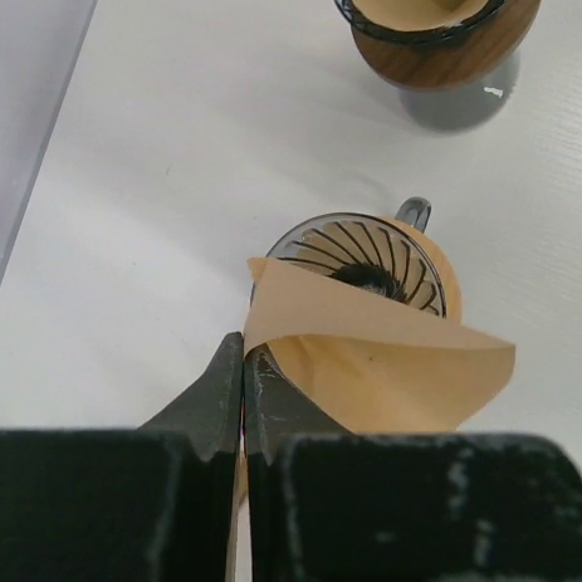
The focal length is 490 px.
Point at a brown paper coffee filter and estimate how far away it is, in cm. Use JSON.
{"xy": [404, 4], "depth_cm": 21.5}
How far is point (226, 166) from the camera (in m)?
0.483
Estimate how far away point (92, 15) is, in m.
0.559
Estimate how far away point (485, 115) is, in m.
0.382
